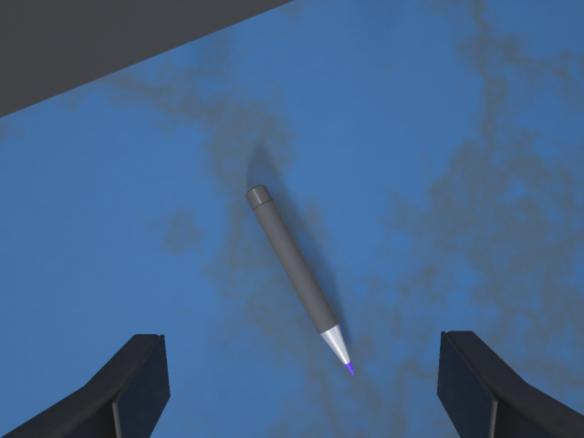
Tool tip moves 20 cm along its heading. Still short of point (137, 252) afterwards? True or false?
false
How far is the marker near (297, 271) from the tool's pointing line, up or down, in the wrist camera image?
About 0.4 cm up.
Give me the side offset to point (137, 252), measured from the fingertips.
My estimate is 8.6 cm left.
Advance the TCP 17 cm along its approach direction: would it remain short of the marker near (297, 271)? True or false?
false
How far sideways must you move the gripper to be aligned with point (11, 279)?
14.4 cm left.
